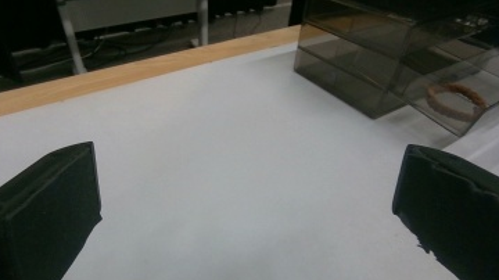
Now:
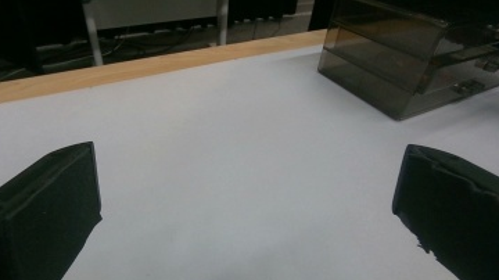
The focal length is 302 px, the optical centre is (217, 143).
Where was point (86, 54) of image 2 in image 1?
[66, 57]
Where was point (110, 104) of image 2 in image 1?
[83, 118]
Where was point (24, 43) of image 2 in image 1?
out of view
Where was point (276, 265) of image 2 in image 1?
[253, 279]
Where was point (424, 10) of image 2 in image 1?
[393, 7]
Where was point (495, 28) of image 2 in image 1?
[464, 22]
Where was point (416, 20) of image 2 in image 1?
[385, 18]
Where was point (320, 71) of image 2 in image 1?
[296, 70]
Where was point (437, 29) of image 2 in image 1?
[405, 28]
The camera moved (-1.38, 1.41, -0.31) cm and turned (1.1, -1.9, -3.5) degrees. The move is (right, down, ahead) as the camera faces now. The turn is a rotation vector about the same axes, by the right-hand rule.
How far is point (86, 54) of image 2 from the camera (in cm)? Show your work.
Match in image 1: (66, 57)
Lens distortion: small
Corrected for the turn = (66, 57) rotated by (-1.1, 1.9, 3.5) degrees = (84, 56)
Shift in x = 84 - 86 = -2 px, too small to triangulate
Depth ~ 188.7 cm
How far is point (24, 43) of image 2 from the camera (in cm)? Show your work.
Match in image 1: out of view, so can't triangulate
Depth ~ 136.0 cm
